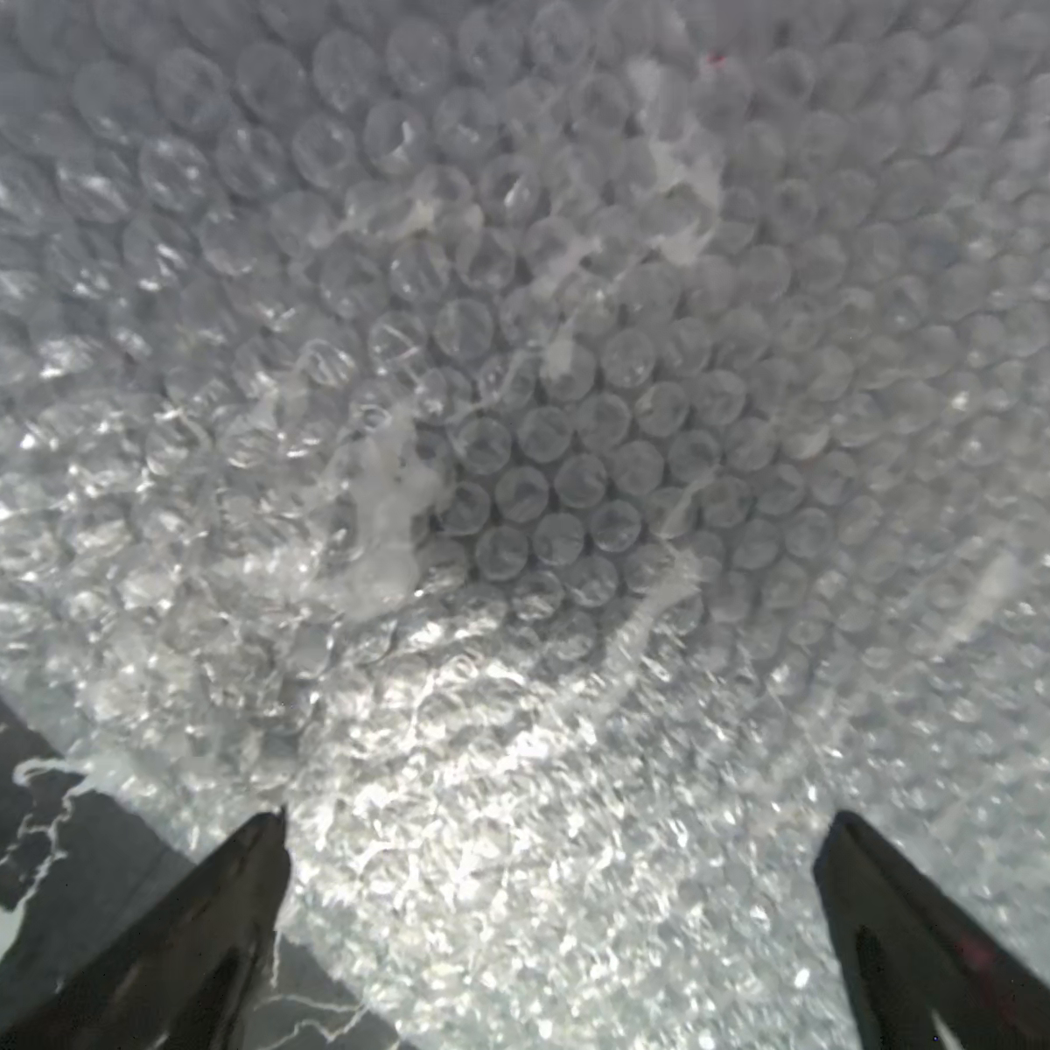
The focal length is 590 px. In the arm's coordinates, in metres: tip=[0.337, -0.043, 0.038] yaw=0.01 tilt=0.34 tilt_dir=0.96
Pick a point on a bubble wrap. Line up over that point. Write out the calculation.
Bubble wrap: at (561, 439)
Where the gripper would land: (530, 753)
Offset right in the image ~ 0.007 m
Offset up in the image ~ 0.059 m
Image right, in the arm's axes = (cos(yaw), sin(yaw)) = (cos(0.01), sin(0.01)) = (1.000, 0.010)
Image up, in the arm's axes = (-sin(yaw), cos(yaw)) = (-0.010, 1.000)
Move = offset right * image right + offset up * image up = 0.007 * (1.000, 0.010) + 0.059 * (-0.010, 1.000) = (0.006, 0.059) m
New position = tip + move = (0.337, -0.043) + (0.006, 0.059) = (0.343, 0.016) m
Distance to move = sqrt(0.006**2 + 0.059**2) = 0.059 m
Lined up before moving (within 0.02 m)? 0.059 >= 0.02, so no
